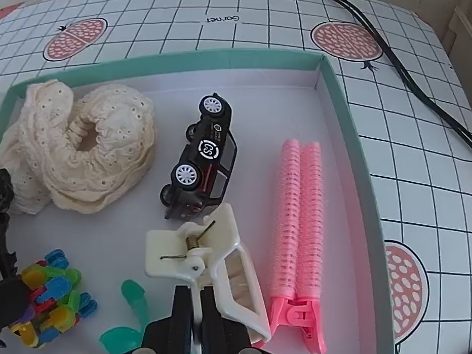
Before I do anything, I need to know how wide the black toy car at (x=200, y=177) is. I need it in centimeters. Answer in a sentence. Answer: To fit around the black toy car at (x=200, y=177), the fingers should spread 2.6 centimeters.
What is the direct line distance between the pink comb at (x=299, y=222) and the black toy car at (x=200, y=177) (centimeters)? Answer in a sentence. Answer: The segment joining the pink comb at (x=299, y=222) and the black toy car at (x=200, y=177) has a length of 5.0 centimeters.
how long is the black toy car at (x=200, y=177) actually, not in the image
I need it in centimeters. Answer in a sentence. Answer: The physical length of the black toy car at (x=200, y=177) comes to roughly 6.5 centimeters.
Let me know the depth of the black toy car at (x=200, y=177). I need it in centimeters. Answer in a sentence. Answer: The estimated depth of the black toy car at (x=200, y=177) from the camera is 14.2 centimeters.
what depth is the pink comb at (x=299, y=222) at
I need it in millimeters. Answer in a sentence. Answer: Seen from the camera, the pink comb at (x=299, y=222) lies at a depth of 137 millimeters.
